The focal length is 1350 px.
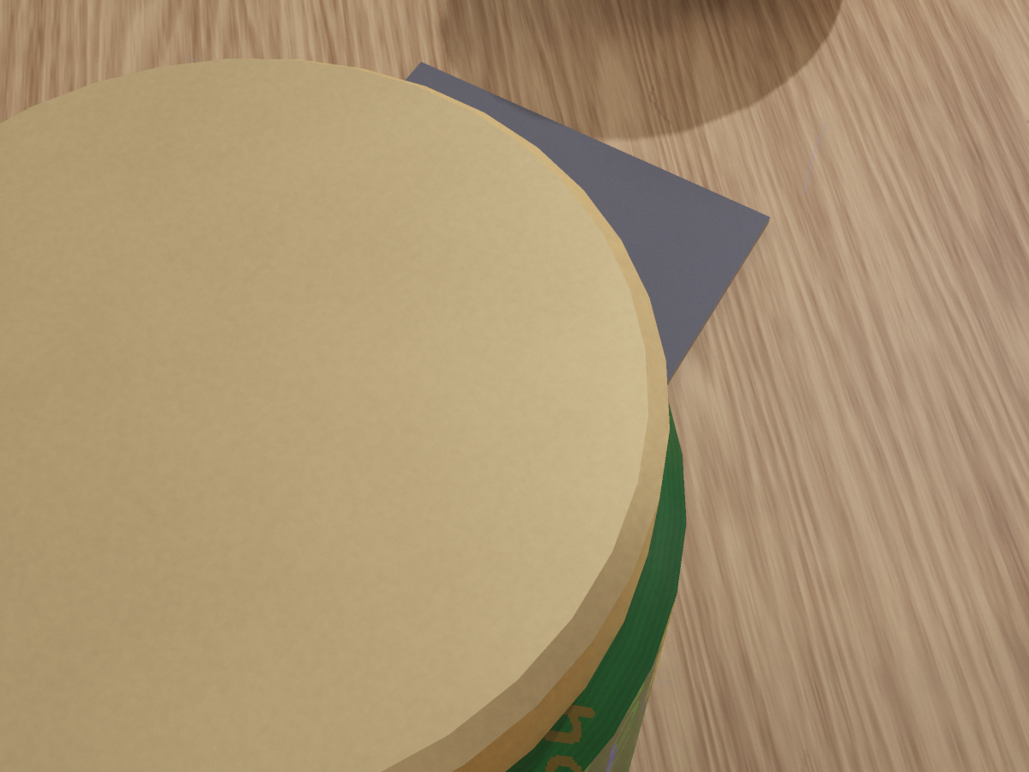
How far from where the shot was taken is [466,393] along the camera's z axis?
116 millimetres

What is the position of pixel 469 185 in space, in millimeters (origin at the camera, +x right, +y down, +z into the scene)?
(-4, -19, 127)

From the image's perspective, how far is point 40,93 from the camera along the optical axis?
0.295 meters

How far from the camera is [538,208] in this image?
0.126m

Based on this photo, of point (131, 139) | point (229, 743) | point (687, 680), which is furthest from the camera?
point (687, 680)

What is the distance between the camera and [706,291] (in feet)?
0.871

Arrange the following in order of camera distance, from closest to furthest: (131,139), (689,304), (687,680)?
(131,139) < (687,680) < (689,304)

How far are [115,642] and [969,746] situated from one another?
0.162m

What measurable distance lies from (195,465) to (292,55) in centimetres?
20.7

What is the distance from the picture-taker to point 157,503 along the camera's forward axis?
0.110 m

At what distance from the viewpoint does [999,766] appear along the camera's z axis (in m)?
0.220

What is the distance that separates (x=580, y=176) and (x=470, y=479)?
0.583 feet

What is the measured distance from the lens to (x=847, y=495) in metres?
0.245

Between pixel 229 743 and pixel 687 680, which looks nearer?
pixel 229 743

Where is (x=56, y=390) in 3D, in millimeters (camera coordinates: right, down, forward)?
(-39, 0, 116)

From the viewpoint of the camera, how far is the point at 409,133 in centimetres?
13.1

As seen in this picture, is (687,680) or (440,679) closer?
(440,679)

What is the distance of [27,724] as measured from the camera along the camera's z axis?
0.101 metres

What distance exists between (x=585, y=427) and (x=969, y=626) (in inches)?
5.65

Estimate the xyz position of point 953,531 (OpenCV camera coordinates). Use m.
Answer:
(0.078, 0.026, 0.241)

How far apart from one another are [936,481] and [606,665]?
14.4 cm

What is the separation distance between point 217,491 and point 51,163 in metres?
0.040
